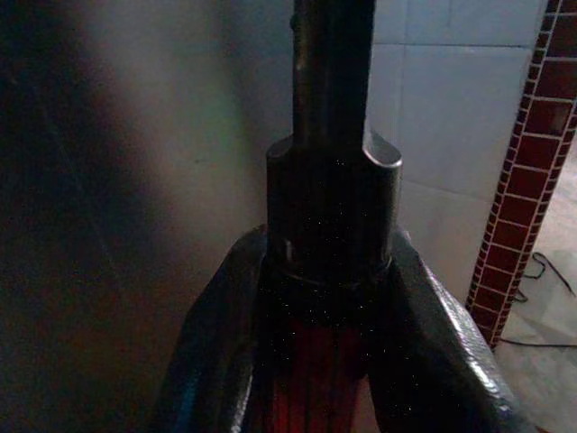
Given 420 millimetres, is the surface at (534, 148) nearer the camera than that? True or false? False.
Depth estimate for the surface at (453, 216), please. 663 millimetres.
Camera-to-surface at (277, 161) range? 63 millimetres.
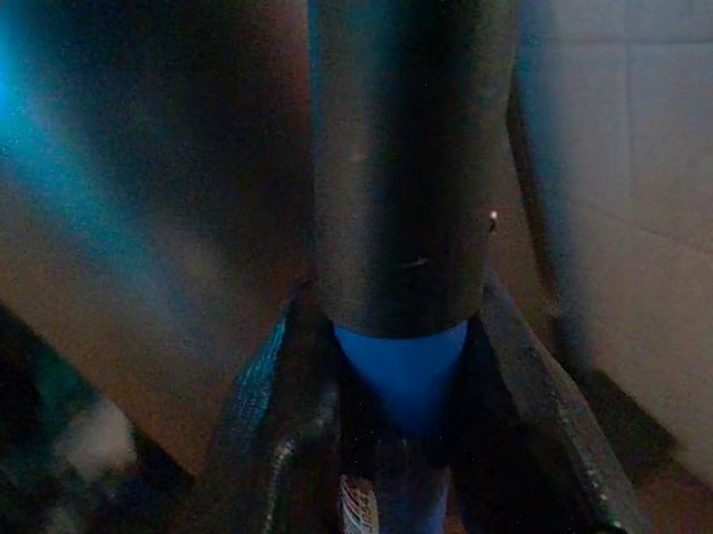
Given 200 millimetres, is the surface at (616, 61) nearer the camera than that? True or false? False.
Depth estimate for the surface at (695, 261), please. 530 millimetres.
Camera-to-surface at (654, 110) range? 478 millimetres.
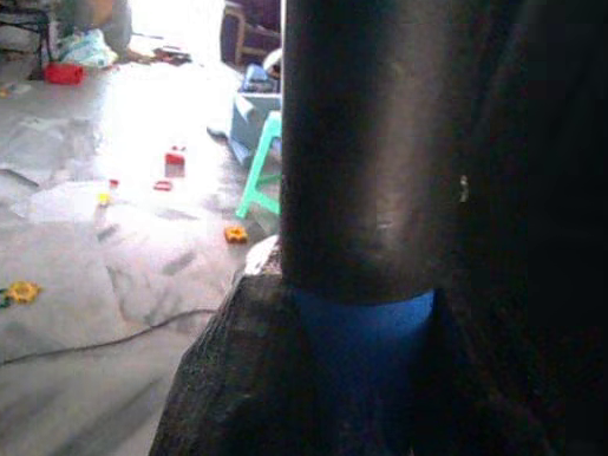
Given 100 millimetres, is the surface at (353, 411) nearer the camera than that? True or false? True.
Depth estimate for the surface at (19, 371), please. 1009 millimetres.
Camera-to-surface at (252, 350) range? 61 millimetres.
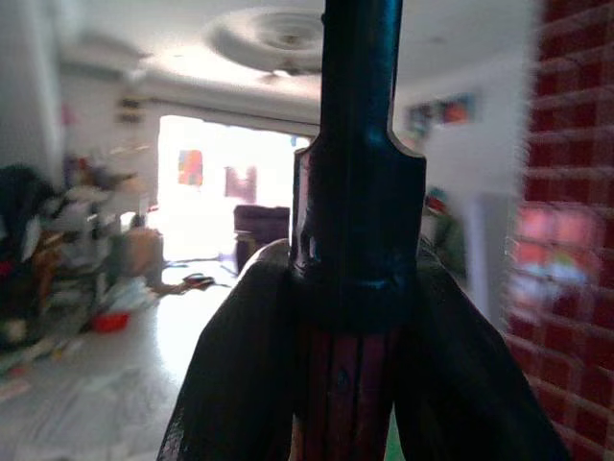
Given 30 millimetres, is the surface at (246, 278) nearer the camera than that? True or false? False.
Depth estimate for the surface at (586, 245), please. 533 millimetres.
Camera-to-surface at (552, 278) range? 573 millimetres.
